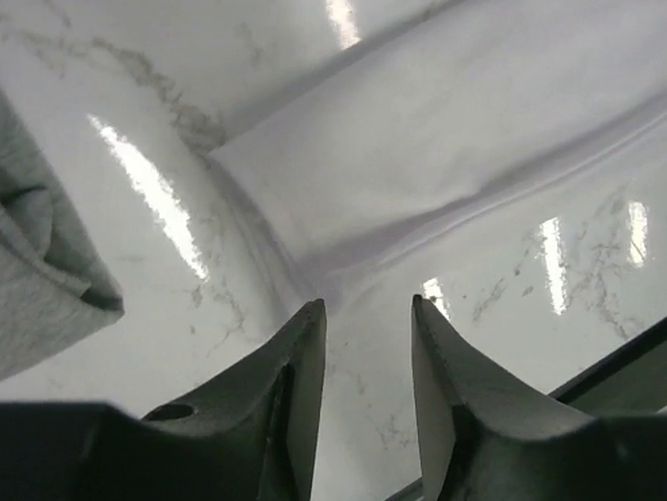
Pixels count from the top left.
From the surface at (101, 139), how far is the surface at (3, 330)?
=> roughly 8.9 centimetres
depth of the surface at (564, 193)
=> roughly 35.6 centimetres
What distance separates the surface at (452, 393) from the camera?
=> roughly 8.3 centimetres
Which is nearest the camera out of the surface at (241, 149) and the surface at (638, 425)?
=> the surface at (638, 425)
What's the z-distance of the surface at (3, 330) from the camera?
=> roughly 22.3 centimetres
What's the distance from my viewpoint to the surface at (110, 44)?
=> roughly 22.1 centimetres
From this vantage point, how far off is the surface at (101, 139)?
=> roughly 23.7 centimetres
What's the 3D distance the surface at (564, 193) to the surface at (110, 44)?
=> roughly 29.1 centimetres
